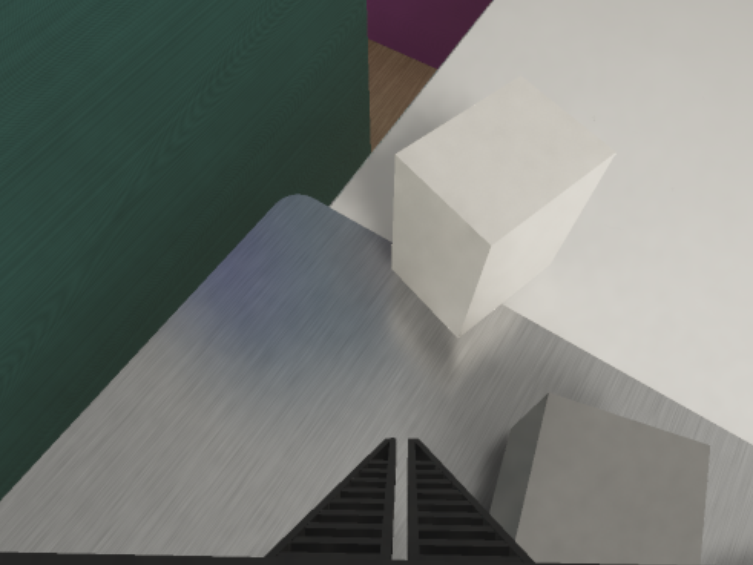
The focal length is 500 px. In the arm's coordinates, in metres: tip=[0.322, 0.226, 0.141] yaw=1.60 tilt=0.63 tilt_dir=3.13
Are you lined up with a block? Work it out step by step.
Block: at (600, 489)
Where the gripper would land if it went straight down: (393, 495)
Offset right in the image ≈ 0.068 m
Offset up in the image ≈ -0.001 m
Image right, in the arm's axes = (cos(yaw), sin(yaw)) = (cos(1.60), sin(1.60)) = (-0.029, 1.000)
Image up, in the arm's axes = (-sin(yaw), cos(yaw)) = (-1.000, -0.029)
Move = offset right * image right + offset up * image up = 0.068 * (-0.029, 1.000) + (-0.001) * (-1.000, -0.029) = (-0.001, 0.068) m
New position = tip + move = (0.322, 0.226) + (-0.001, 0.068) = (0.321, 0.294) m
Distance to move = sqrt((-0.001)^2 + 0.068^2) = 0.068 m
Lined up (within 0.02 m)? 0.068 >= 0.02, so no
